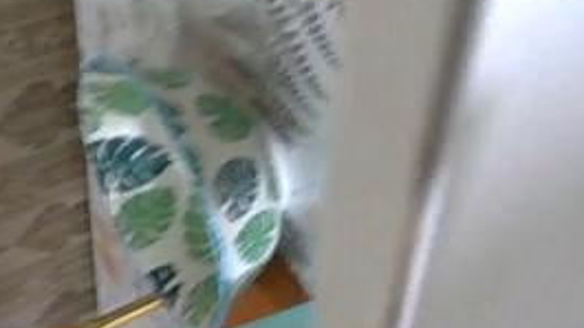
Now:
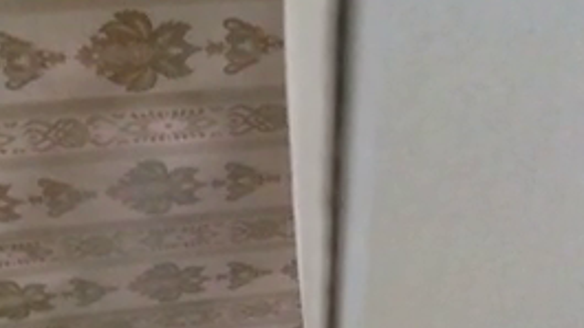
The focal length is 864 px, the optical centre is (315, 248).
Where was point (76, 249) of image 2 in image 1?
out of view
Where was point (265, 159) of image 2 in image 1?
out of view
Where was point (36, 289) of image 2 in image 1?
out of view
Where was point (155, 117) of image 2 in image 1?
out of view
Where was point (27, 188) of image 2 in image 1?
out of view
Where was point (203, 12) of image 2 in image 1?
out of view
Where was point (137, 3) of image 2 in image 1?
out of view
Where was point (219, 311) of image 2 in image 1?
out of view
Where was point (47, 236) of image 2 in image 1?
out of view
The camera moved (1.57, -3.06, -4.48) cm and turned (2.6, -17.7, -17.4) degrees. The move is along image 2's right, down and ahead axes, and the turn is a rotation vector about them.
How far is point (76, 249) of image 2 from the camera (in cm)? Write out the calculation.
Same point in image 1: out of view, so can't triangulate
Depth by eye ≈ 69.6 cm
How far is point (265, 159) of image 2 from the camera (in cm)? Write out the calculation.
Same point in image 1: out of view, so can't triangulate
Depth by eye ≈ 63.8 cm
